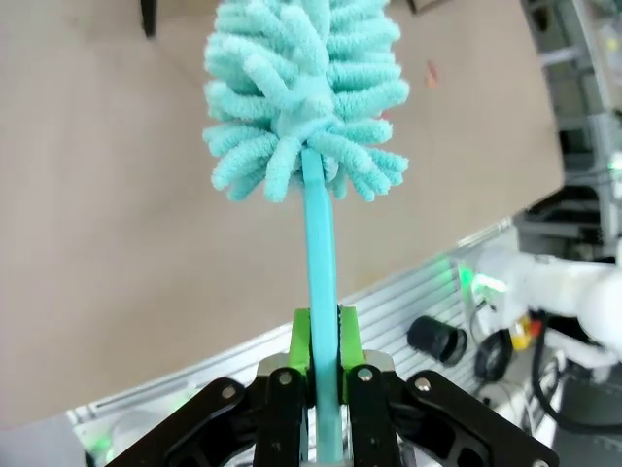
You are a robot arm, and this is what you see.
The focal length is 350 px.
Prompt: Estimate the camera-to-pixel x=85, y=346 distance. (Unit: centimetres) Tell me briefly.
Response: 33.4 cm from the camera.

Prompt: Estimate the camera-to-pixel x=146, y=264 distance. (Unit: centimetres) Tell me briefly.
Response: 36.0 cm from the camera.

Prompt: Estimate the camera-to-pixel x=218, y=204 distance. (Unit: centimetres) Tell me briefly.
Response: 38.7 cm from the camera.

